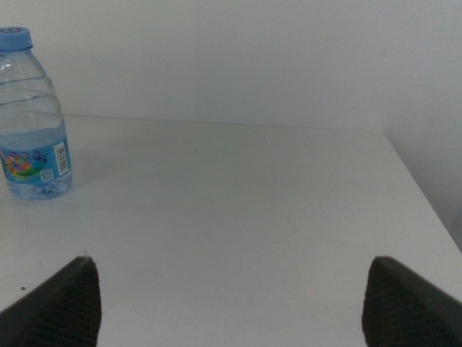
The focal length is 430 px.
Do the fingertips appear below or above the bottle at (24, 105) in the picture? Below.
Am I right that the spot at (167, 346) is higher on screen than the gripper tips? No.
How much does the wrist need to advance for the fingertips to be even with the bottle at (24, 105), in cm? 29 centimeters.
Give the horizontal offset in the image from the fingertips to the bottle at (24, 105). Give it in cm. 18 centimeters left.
